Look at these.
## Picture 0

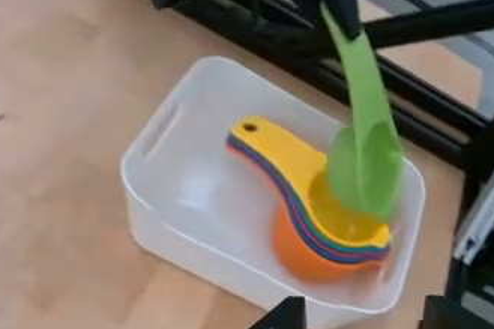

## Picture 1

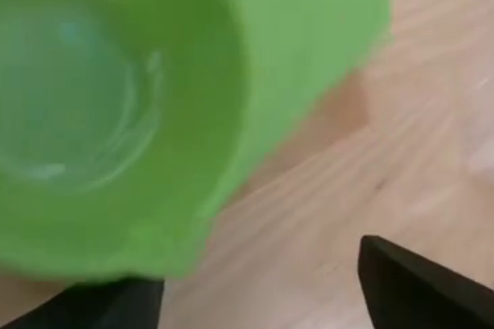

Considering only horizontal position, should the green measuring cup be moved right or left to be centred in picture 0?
left
